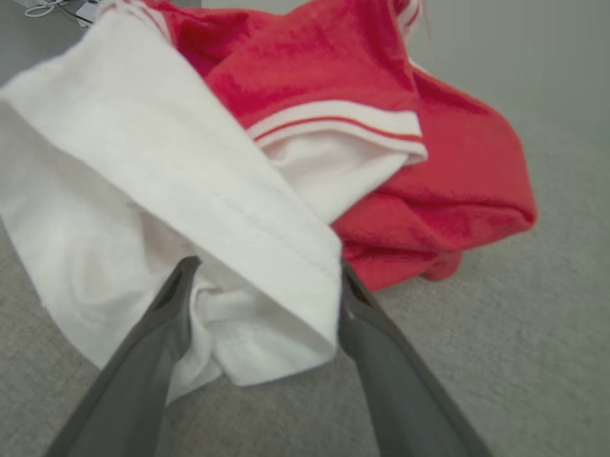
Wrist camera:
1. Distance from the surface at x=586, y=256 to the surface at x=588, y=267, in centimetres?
0.8 centimeters
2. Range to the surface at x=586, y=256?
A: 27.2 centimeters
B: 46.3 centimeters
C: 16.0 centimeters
C: 16.0 centimeters
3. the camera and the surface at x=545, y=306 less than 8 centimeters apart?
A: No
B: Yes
A: No
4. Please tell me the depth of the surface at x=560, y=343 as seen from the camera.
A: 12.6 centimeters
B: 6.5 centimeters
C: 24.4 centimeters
A: 12.6 centimeters
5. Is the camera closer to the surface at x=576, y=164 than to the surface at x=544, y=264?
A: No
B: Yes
A: No
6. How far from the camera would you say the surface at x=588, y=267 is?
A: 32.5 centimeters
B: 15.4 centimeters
B: 15.4 centimeters
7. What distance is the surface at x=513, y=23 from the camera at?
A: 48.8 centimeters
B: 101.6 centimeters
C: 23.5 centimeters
A: 48.8 centimeters
